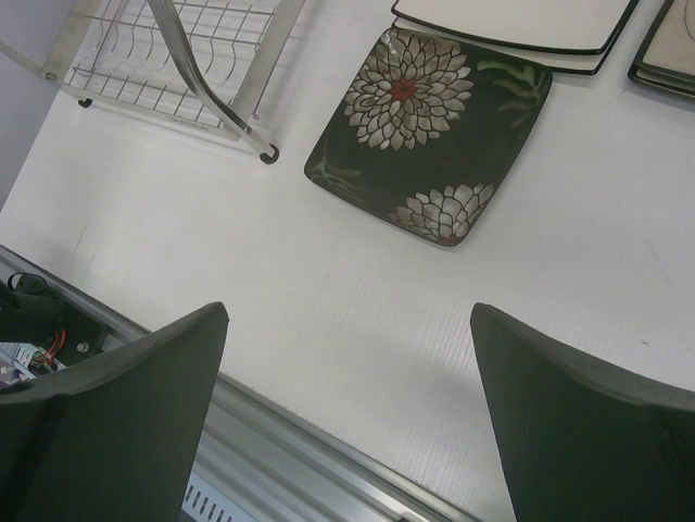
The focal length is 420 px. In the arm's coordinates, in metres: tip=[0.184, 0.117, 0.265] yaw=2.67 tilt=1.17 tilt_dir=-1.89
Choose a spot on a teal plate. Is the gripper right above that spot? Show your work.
Teal plate: pixel (426, 135)
Going straight down, the gripper lands at: (446, 355)
Offset right in the picture: about -0.005 m
Offset up in the picture: about 0.217 m
Picture right, in the arm's axes = (cos(yaw), sin(yaw)) = (cos(2.67), sin(2.67)) = (-0.891, 0.454)
Picture up, in the arm's axes = (-sin(yaw), cos(yaw)) = (-0.454, -0.891)
Move = offset right * picture right + offset up * picture up = -0.005 * (-0.891, 0.454) + 0.217 * (-0.454, -0.891) = (-0.094, -0.196) m
Target = tip + move = (0.184, 0.117) + (-0.094, -0.196) = (0.090, -0.079) m
Distance to move = sqrt((-0.094)^2 + (-0.196)^2) = 0.217 m
Lined up (within 0.02 m)? 0.217 >= 0.02, so no
